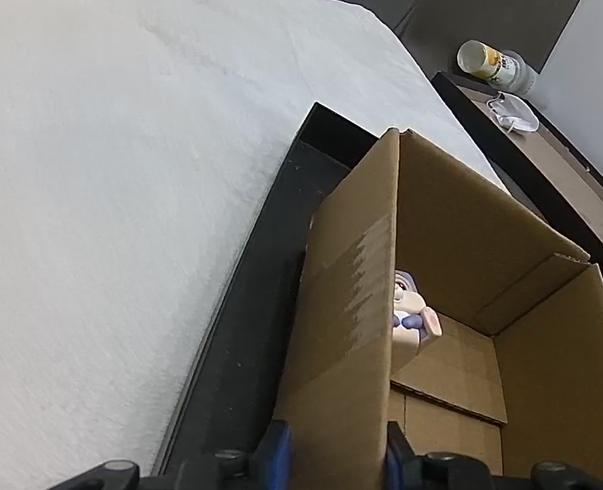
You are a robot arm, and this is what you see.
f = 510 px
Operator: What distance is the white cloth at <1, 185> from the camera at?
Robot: 24 cm
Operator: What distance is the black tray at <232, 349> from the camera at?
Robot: 24 cm
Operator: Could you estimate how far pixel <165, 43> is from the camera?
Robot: 39 cm
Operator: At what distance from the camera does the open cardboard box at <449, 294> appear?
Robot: 30 cm
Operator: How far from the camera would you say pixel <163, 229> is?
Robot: 27 cm
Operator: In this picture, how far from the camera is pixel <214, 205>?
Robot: 30 cm
